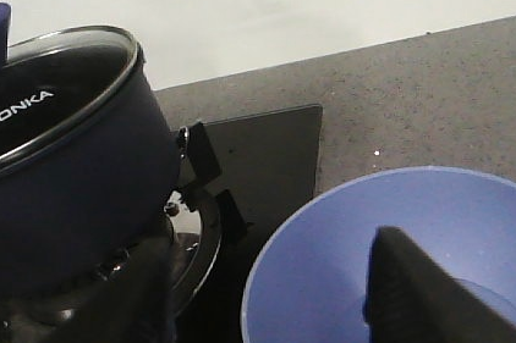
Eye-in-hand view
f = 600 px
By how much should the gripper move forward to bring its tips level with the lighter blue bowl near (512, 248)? 153 mm from the fingertips.
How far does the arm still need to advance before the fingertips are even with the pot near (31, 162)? 170 mm forward.
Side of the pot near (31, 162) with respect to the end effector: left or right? The answer is left.
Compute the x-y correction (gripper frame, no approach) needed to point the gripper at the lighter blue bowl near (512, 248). Move the gripper 120 mm right and 95 mm down.
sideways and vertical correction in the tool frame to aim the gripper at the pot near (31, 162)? In the gripper frame, pointing the fingers straight at the pot near (31, 162) calls for a shift of 115 mm left and 55 mm down.
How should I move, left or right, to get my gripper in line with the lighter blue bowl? Right, judging by the image.
